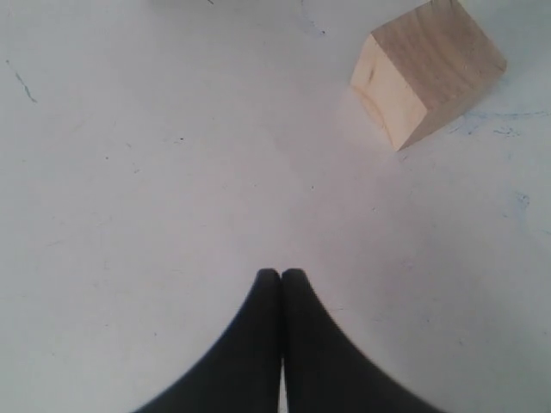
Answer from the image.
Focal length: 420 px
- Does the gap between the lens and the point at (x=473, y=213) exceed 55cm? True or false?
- false
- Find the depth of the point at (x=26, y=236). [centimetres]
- about 27.2cm
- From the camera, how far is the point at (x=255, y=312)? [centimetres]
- about 9.1cm
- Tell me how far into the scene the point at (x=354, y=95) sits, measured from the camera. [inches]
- about 12.0in
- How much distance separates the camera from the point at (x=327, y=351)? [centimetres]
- about 7.5cm
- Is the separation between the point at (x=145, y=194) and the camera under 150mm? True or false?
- false
